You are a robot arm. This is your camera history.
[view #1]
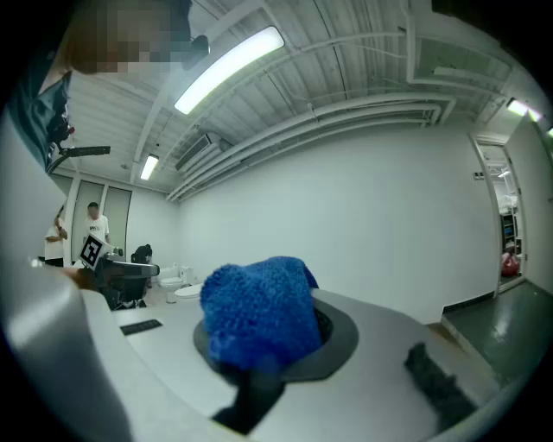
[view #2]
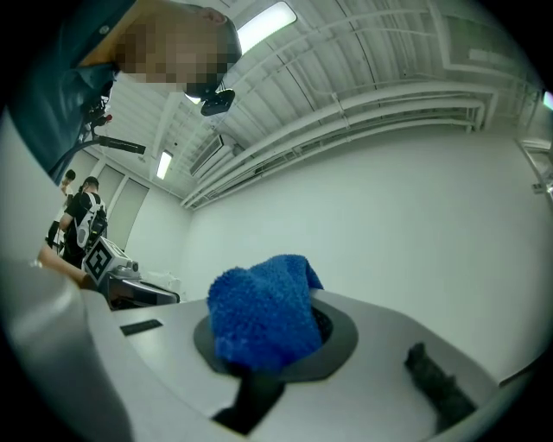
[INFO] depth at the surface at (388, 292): 0.58 m.
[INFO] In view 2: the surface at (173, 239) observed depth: 3.10 m.
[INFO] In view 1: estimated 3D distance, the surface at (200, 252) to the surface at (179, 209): 1.99 m.
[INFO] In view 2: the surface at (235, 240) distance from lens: 1.68 m.
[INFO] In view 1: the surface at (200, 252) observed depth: 2.66 m.
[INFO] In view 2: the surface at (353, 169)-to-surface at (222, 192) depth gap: 1.48 m.
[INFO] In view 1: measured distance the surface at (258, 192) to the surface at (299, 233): 0.90 m.
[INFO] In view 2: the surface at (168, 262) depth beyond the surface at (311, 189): 1.66 m.
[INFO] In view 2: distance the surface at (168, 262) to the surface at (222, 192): 2.63 m.
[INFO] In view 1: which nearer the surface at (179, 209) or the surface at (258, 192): The surface at (258, 192).
